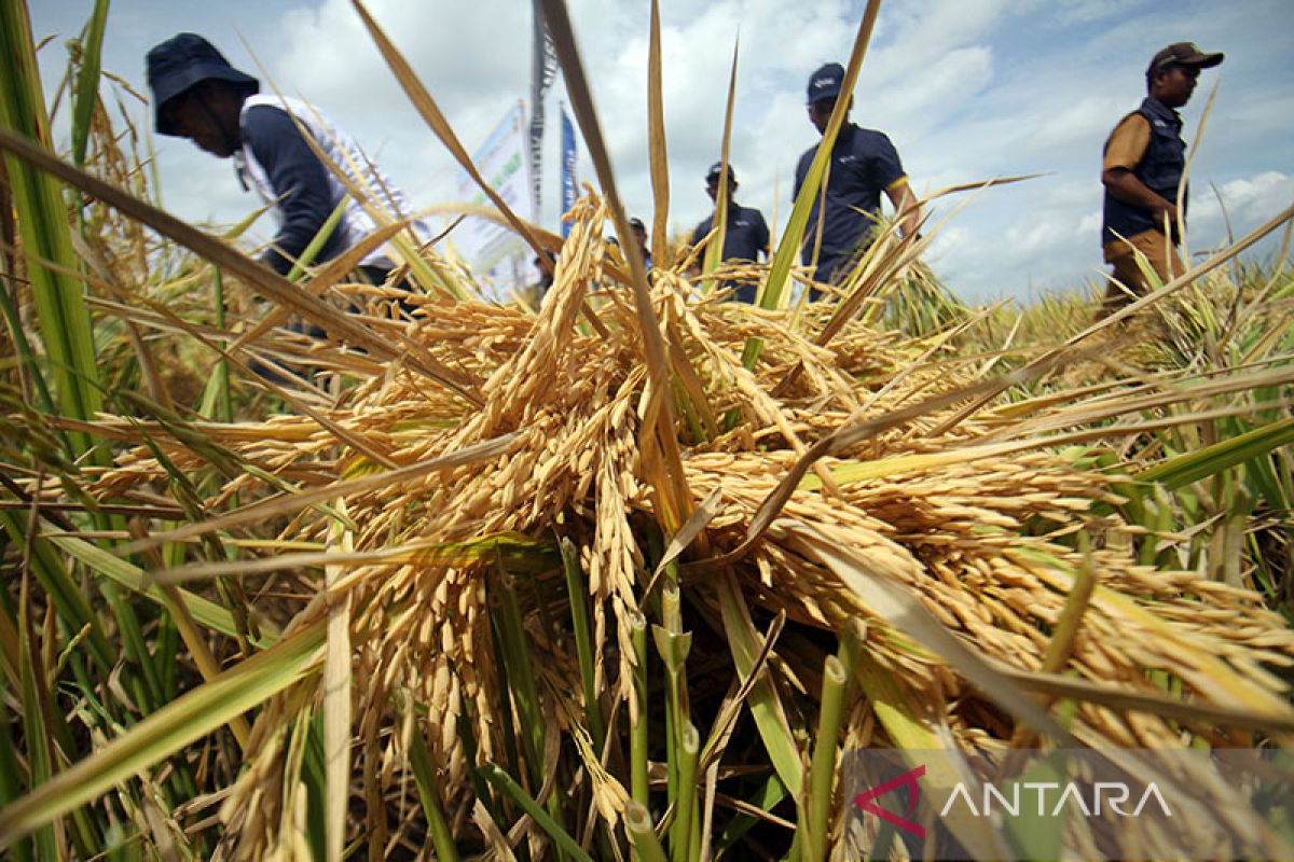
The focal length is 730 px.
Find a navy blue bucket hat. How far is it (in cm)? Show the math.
Position in the image: (188, 72)
Opposite edges: (149, 83), (250, 75)
Apparent size = √((250 - 149)² + (83 - 75)²) = 101 px
True size ≈ 28.4 cm
Distance from the camera = focal length × true size / apparent size = 730 × 28.4 / 101 = 205.3 cm
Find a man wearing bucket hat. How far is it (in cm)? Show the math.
Position in the image: (276, 154)
Opposite edges: (151, 51), (395, 265)
Apparent size = √((395 - 151)² + (265 - 51)²) = 325 px
True size ≈ 91.0 cm
Distance from the camera = focal length × true size / apparent size = 730 × 91.0 / 325 = 204.4 cm
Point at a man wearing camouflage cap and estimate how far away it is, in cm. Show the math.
Position in the image: (1147, 176)
Opposite edges: (1117, 308), (1179, 41)
Apparent size = √((1179 - 1117)² + (308 - 41)²) = 274 px
True size ≈ 96.7 cm
Distance from the camera = focal length × true size / apparent size = 730 × 96.7 / 274 = 257.6 cm
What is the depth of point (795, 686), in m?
0.735
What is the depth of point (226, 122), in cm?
218.1
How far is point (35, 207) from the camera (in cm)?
73.4
